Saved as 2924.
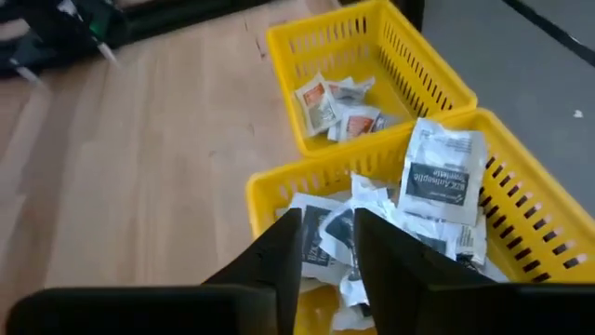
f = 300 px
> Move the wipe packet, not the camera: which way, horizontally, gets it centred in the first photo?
Left
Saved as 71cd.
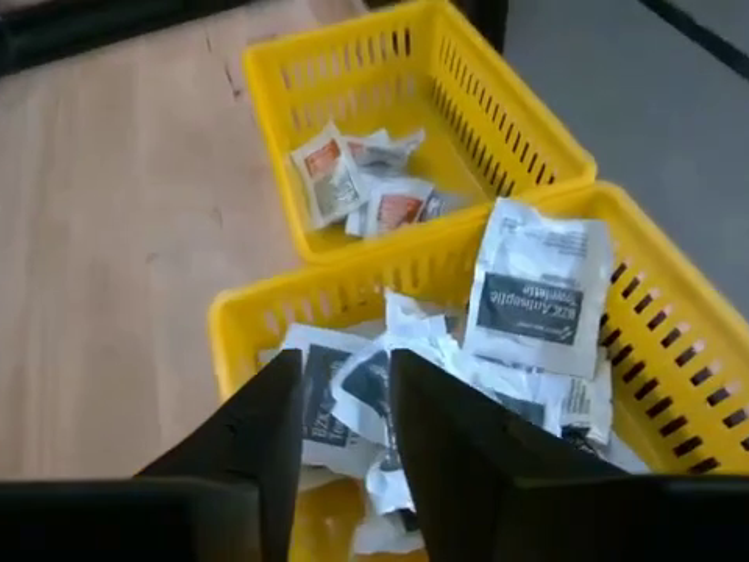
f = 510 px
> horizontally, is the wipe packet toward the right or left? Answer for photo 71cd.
Right
